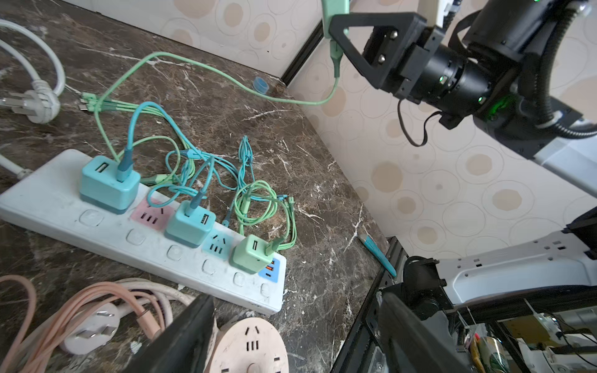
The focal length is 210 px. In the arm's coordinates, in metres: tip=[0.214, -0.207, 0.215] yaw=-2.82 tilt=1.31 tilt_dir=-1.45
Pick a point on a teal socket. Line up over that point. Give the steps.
Teal socket: at (218, 246)
Where the gripper would land: (164, 363)
Gap right in the image: about 0.012 m
Gap up in the image: about 0.113 m
Image right, in the arm's axes = (cos(yaw), sin(yaw)) = (cos(-2.82), sin(-2.82)) = (-0.949, -0.316)
Image up, in the arm's axes = (-sin(yaw), cos(yaw)) = (0.316, -0.949)
Move = gap right * image right + gap up * image up = 0.012 * (-0.949, -0.316) + 0.113 * (0.316, -0.949) = (0.024, -0.111) m
Goal = tip + move = (0.214, -0.207) + (0.024, -0.111) = (0.238, -0.318) m
Length of the move = sqrt(0.024^2 + (-0.111)^2) = 0.114 m
Lined up before the move (within 0.02 m)? 0.114 >= 0.02, so no
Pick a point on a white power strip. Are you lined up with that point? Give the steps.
White power strip: at (48, 200)
Where the gripper would land: (164, 363)
Gap right in the image: about -0.151 m
Gap up in the image: about 0.099 m
Image right, in the arm's axes = (cos(yaw), sin(yaw)) = (cos(-2.82), sin(-2.82)) = (-0.949, -0.316)
Image up, in the arm's axes = (-sin(yaw), cos(yaw)) = (0.316, -0.949)
Move = gap right * image right + gap up * image up = -0.151 * (-0.949, -0.316) + 0.099 * (0.316, -0.949) = (0.175, -0.046) m
Goal = tip + move = (0.214, -0.207) + (0.175, -0.046) = (0.389, -0.253) m
Length of the move = sqrt(0.175^2 + (-0.046)^2) = 0.181 m
Lined up (within 0.02 m)? 0.181 >= 0.02, so no
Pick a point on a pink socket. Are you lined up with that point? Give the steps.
Pink socket: at (151, 214)
Where the gripper would land: (164, 363)
Gap right in the image: about -0.072 m
Gap up in the image: about 0.120 m
Image right, in the arm's axes = (cos(yaw), sin(yaw)) = (cos(-2.82), sin(-2.82)) = (-0.949, -0.316)
Image up, in the arm's axes = (-sin(yaw), cos(yaw)) = (0.316, -0.949)
Move = gap right * image right + gap up * image up = -0.072 * (-0.949, -0.316) + 0.120 * (0.316, -0.949) = (0.106, -0.091) m
Goal = tip + move = (0.214, -0.207) + (0.106, -0.091) = (0.320, -0.298) m
Length of the move = sqrt(0.106^2 + (-0.091)^2) = 0.140 m
Lined up (within 0.02 m)? 0.140 >= 0.02, so no
